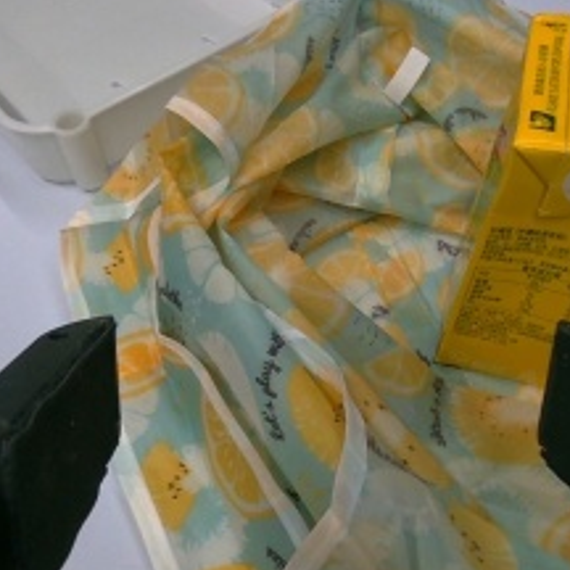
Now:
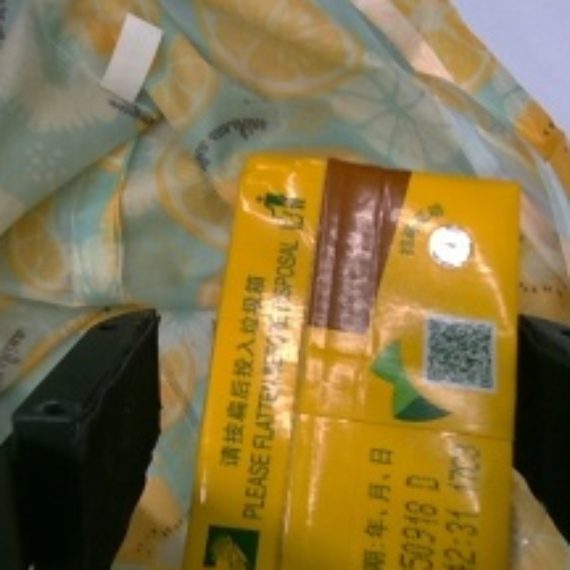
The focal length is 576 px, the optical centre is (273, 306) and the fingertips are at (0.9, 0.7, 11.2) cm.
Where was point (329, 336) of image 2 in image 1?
out of view
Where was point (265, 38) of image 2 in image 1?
[489, 68]
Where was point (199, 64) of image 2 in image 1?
[451, 74]
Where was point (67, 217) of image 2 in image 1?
[358, 152]
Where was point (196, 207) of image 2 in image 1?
[439, 158]
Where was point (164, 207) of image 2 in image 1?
[419, 154]
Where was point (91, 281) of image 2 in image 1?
[368, 188]
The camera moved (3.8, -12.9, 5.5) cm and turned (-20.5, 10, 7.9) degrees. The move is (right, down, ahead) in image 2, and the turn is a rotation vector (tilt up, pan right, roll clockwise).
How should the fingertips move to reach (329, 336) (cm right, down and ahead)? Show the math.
In image 1: out of view, so can't triangulate
Estimated depth ≈ 7.4 cm
Right of the camera = (x - centre x) * depth / focal length = (329 - 273) * 7.4 / 576 = 0.7 cm
Down from the camera = (y - centre y) * depth / focal length = (336 - 306) * 7.4 / 576 = 0.4 cm
Offset = (right, down, depth) - fingertips = (0.7, 0.4, 7.4) - (0.9, 0.7, 11.2) = (-0.2, -0.3, -3.8) cm
Between the fingers? maybe
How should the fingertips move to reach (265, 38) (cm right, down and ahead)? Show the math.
In image 1: (489, 68)
Lens distortion: small
With the camera's turn undone = (489, 68) rotated by (20.5, -10, -7.9) degrees = (363, -237)
Disparity in y = -237 - 38 = -275 px
Pixels from centre = -237 - 306 = -543 px
Depth = (focal length * move down - pixels from centre * move ahead) / disparity = (576 * (-12.9) - (-543) * 5.5) / (-275) = (-7430.4 - (-2986.5)) / (-275) = -4443.9 / (-275) = 16.2 cm
Right of the camera = (x - centre x) * depth / focal length = (265 - 273) * 16.2 / 576 = -0.2 cm
Down from the camera = (y - centre y) * depth / focal length = (38 - 306) * 16.2 / 576 = -7.5 cm
Offset = (right, down, depth) - fingertips = (-0.2, -7.5, 16.2) - (0.9, 0.7, 11.2) = (-1.1, -8.2, 5.0) cm
Between the fingers? no
